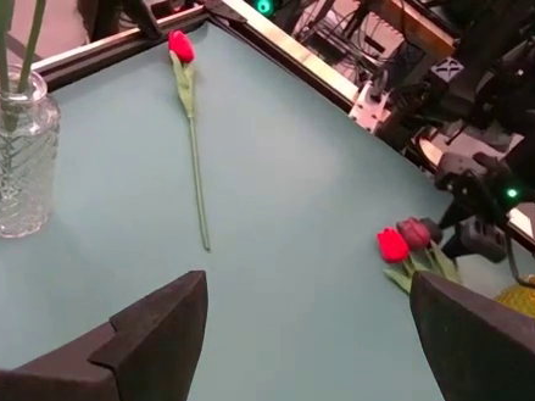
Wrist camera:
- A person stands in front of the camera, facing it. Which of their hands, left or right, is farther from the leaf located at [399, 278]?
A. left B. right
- B
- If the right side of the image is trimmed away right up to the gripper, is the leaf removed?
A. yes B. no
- A
